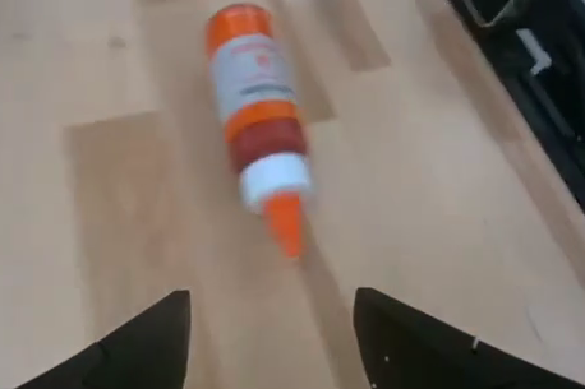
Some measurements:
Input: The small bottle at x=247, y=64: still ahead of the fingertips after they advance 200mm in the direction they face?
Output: No
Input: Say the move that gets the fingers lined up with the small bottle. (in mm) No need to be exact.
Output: Left: 8mm, up: 64mm
